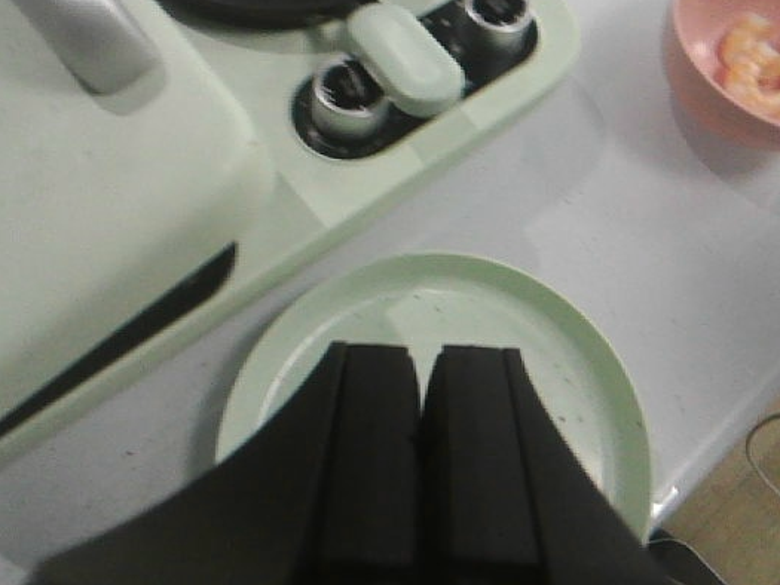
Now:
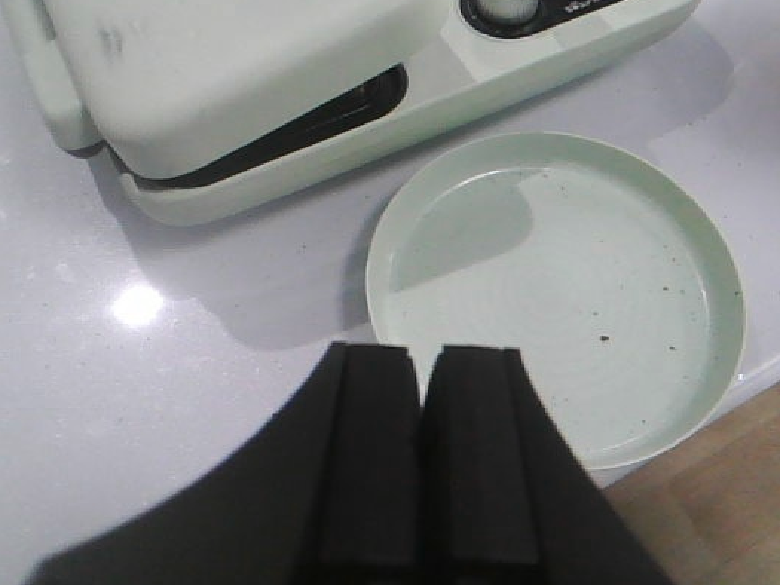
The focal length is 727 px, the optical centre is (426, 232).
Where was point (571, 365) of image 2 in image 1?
hidden
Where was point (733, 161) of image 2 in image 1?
[614, 240]
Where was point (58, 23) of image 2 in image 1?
out of view
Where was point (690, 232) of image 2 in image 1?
[581, 349]
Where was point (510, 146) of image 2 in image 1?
[374, 272]
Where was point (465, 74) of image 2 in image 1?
[310, 218]
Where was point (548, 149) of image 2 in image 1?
[418, 267]
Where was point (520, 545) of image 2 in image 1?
on the gripper
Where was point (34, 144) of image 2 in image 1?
out of view
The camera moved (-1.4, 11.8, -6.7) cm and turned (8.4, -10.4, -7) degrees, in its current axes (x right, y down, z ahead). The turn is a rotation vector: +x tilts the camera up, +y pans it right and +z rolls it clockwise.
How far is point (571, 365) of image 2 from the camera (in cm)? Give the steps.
Match in image 1: hidden, so can't triangulate
Depth ≈ 35.1 cm
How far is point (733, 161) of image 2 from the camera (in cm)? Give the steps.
Match in image 1: (614, 240)
Lens distortion: small
Corrected for the turn = (614, 240) rotated by (-8.4, 10.4, 7) degrees = (758, 385)
Disparity in y = 385 − 161 = 224 px
Pixels from centre = 385 − 232 = 153 px
Depth = (focal length × move down − pixels from centre × move ahead) / disparity = (727 × 11.8 − 153 × (-6.7)) / 224 = (8578.6 − (-1025.1)) / 224 = 9603.7 / 224 = 42.9 cm
